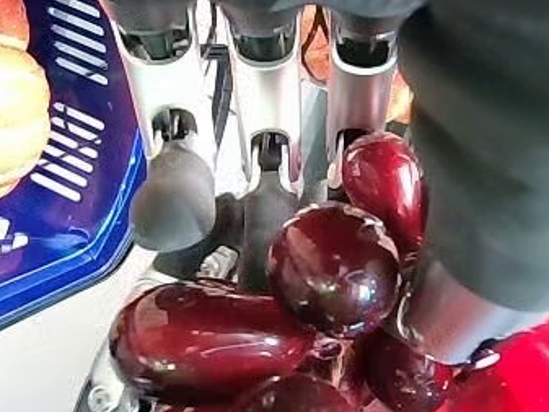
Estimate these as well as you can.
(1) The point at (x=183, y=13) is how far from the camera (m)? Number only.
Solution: 0.107
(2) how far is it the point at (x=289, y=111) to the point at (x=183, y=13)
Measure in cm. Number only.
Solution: 5.4
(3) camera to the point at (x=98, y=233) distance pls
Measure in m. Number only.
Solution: 0.509
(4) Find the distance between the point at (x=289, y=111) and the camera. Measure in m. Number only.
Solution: 0.155
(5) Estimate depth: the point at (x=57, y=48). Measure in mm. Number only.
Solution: 478
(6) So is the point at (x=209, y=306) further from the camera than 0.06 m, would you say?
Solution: Yes.
